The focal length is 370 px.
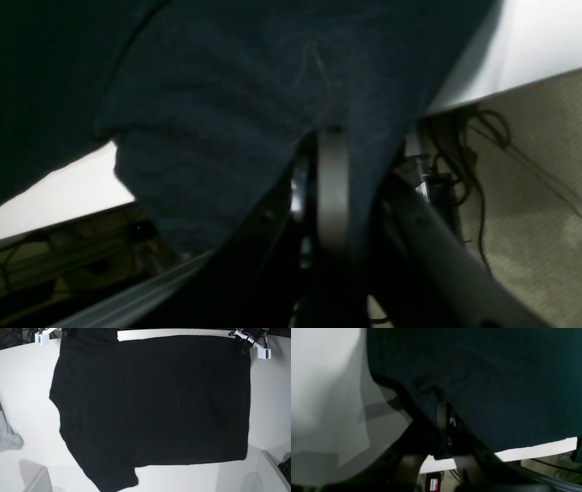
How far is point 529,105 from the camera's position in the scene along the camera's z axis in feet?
2.243

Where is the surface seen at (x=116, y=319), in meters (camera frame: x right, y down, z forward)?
(-0.121, 0.110, 0.268)

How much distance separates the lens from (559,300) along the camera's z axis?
701 millimetres

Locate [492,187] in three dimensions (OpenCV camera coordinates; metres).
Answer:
(0.438, 0.049, 0.744)

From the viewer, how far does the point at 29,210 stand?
30.7 cm

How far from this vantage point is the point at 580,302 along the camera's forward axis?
679 mm

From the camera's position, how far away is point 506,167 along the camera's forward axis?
0.723m

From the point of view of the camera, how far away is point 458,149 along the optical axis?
30.36 inches

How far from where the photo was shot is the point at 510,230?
0.737 m

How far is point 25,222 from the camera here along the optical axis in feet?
1.030

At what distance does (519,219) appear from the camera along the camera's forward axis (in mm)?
724

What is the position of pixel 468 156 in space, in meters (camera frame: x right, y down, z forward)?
(0.389, -0.016, 0.762)
